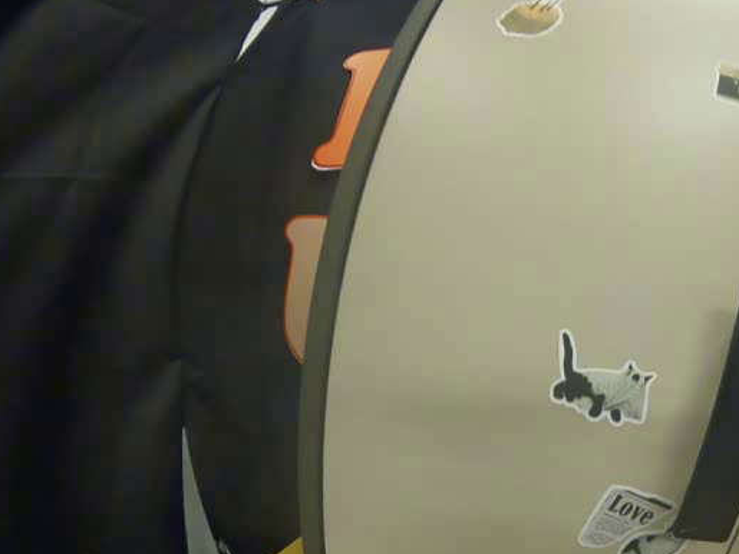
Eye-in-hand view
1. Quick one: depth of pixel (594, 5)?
207 mm
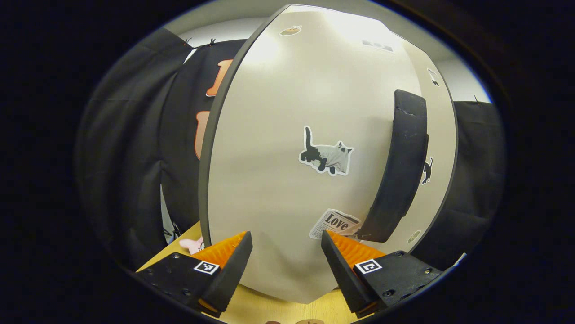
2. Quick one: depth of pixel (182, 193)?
635 mm
